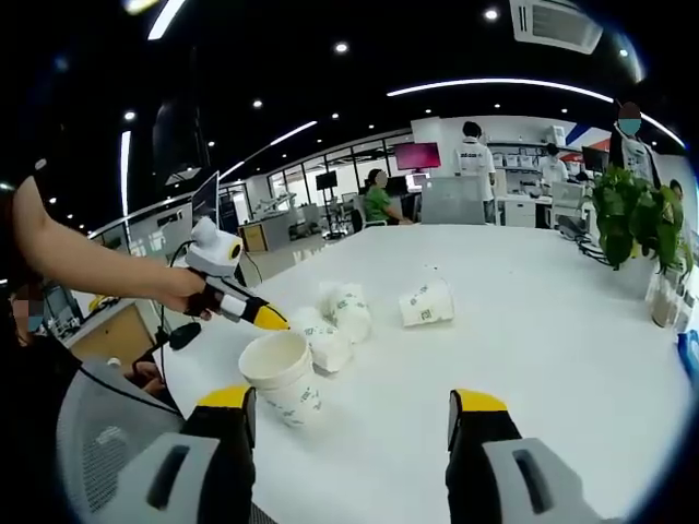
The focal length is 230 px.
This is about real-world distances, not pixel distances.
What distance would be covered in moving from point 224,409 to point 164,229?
237.98 inches

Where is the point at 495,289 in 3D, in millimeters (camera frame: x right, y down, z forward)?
(304, 19, 417)

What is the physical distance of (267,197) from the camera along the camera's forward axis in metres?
5.287

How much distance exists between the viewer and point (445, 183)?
1428 millimetres

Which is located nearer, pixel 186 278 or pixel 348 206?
pixel 186 278

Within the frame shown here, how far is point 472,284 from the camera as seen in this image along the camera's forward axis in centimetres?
46.1

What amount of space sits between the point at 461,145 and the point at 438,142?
2.692 m

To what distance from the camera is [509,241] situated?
26.84 inches

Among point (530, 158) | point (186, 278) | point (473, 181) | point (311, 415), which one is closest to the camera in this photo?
point (311, 415)

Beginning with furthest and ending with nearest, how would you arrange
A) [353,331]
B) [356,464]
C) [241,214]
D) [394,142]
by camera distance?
[241,214] → [394,142] → [353,331] → [356,464]

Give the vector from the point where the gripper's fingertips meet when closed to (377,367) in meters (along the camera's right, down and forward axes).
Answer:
(0.025, 0.063, 0.171)

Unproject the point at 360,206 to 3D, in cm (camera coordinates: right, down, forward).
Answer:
(11.9, -89.0, 266.4)

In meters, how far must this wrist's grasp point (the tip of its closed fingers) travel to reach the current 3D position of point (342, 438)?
0.136

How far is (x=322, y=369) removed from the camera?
314mm

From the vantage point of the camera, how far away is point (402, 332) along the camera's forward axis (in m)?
0.361

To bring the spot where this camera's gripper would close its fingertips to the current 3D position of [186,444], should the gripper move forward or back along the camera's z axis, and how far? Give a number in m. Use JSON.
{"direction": "back", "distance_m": 0.081}

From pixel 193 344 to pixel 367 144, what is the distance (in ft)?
18.554

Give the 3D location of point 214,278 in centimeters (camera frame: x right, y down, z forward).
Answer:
(-19.1, -0.3, 28.3)

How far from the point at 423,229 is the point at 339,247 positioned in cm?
41.6

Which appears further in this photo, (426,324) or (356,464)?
(426,324)

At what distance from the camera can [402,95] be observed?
121.45 inches

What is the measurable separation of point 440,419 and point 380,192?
2553mm

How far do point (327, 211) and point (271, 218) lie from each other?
1.244 metres

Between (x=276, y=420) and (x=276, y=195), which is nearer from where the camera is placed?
(x=276, y=420)

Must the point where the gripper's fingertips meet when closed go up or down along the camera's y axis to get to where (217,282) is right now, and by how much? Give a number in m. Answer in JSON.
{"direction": "up", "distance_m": 0.054}

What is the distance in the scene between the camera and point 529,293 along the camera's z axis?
37.3cm

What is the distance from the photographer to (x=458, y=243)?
748 mm
